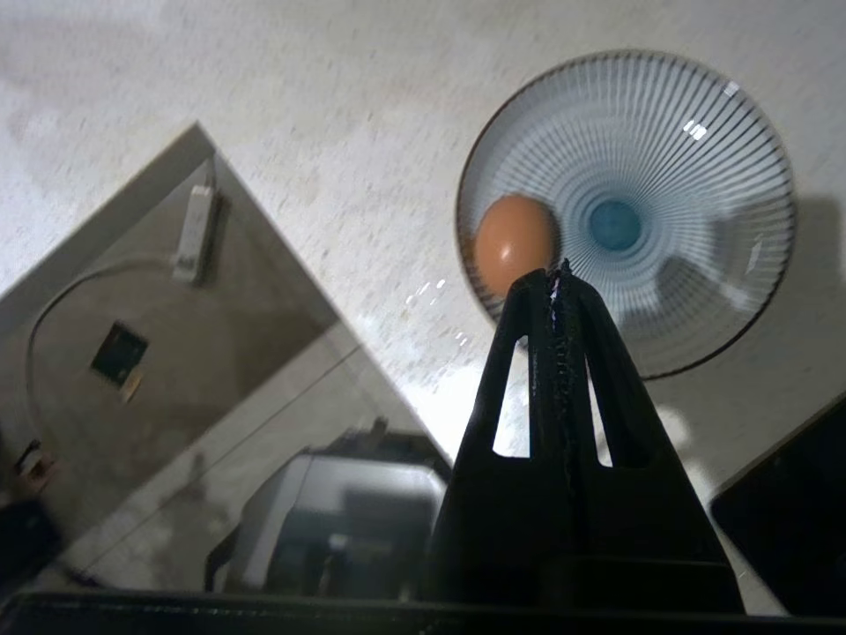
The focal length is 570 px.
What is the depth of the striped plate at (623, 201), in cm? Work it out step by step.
Actual span ≈ 18.3 cm
Endpoints: (475, 143), (787, 266)
Span in the image = √((787 − 475)² + (266 − 143)²) = 335 px
Distance from the camera = focal length × actual span ÷ span in the image = 570 × 18.3 ÷ 335 = 31.1 cm
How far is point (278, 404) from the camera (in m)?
1.24
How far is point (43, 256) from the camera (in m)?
0.40
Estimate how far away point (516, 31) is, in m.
0.36
